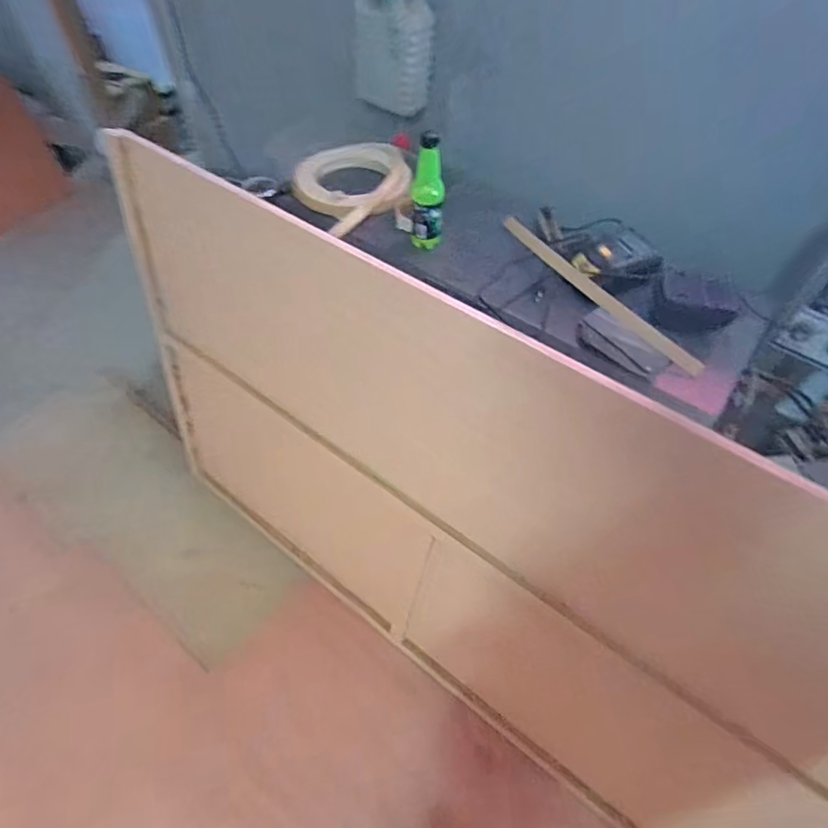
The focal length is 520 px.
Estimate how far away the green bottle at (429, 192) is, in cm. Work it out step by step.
Edge pixels: (427, 132), (427, 251)
True size ≈ 20.8 cm
Size in pixels = 251 − 132 = 119 px
Depth = focal length × true size / size in pixels = 520 × 20.8 / 119 = 90.9 cm
